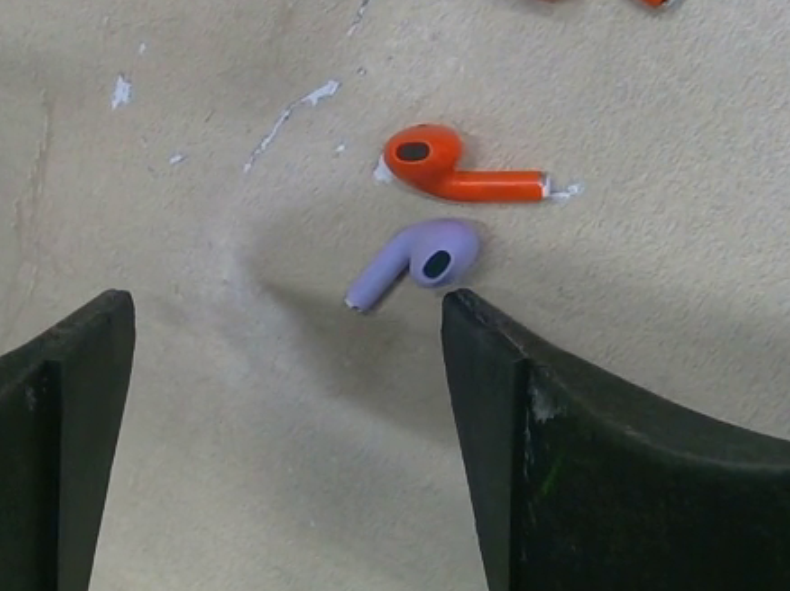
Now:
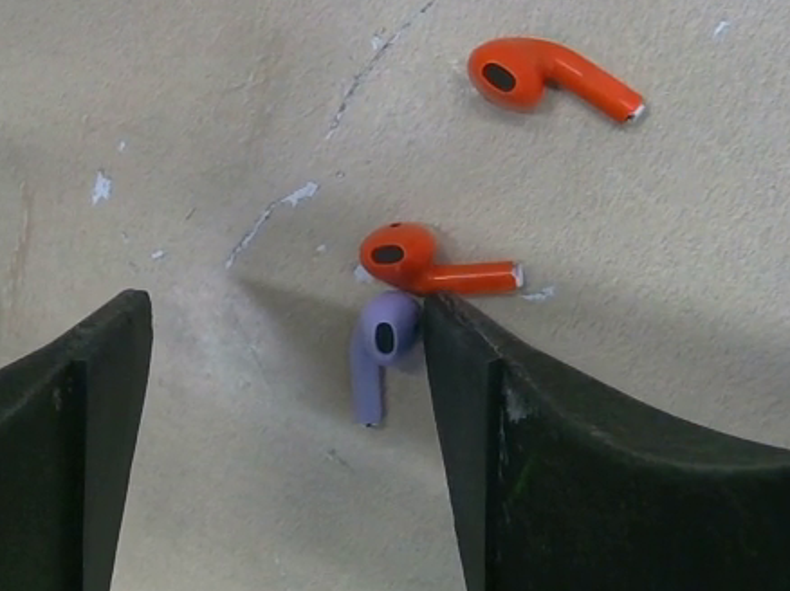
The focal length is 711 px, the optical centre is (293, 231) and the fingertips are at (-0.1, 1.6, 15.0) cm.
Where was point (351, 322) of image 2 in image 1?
[369, 227]
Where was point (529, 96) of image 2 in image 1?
out of view
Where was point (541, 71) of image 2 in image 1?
out of view
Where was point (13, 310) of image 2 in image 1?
[33, 220]
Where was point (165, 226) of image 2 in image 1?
[183, 129]
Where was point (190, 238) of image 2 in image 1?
[208, 141]
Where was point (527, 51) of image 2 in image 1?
out of view
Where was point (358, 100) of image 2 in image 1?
out of view
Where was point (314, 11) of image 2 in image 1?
out of view
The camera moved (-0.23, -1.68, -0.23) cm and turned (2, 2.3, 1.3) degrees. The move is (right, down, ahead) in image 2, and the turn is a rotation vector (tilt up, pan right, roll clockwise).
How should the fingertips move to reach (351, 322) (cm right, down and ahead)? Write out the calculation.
Same point in image 1: (369, 227)
Lens distortion: small
Corrected for the turn = (369, 227) rotated by (-2, -2.3, -1.3) degrees = (340, 250)
Parallax in y = 250 - 322 = -72 px
Pixels from centre = 250 - 231 = 19 px
Depth = (focal length * move down - pixels from centre * move ahead) / parallax = (711 * (-1.68) - 19 * (-0.23)) / (-72) = (-1194.48 - (-4.37)) / (-72) = -1190.11 / (-72) = 16.5 cm
Right of the camera = (x - centre x) * depth / focal length = (351 - 293) * 16.5 / 711 = 1.3 cm
Down from the camera = (y - centre y) * depth / focal length = (322 - 231) * 16.5 / 711 = 2.1 cm
From the fingertips = (right, down, depth) - fingertips = (1.3, 2.1, 16.5) - (-0.1, 1.6, 15.0) = (1.4, 0.5, 1.5) cm
Between the fingers? maybe
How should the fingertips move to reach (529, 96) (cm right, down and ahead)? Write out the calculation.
Same point in image 1: out of view, so can't triangulate
Depth ≈ 13.0 cm
Right of the camera = (x - centre x) * depth / focal length = (529 - 293) * 13.0 / 711 = 4.3 cm
Down from the camera = (y - centre y) * depth / focal length = (96 - 231) * 13.0 / 711 = -2.5 cm
From the fingertips = (right, down, depth) - fingertips = (4.3, -2.5, 13.0) - (-0.1, 1.6, 15.0) = (4.4, -4.1, -2.0) cm
Between the fingers? no
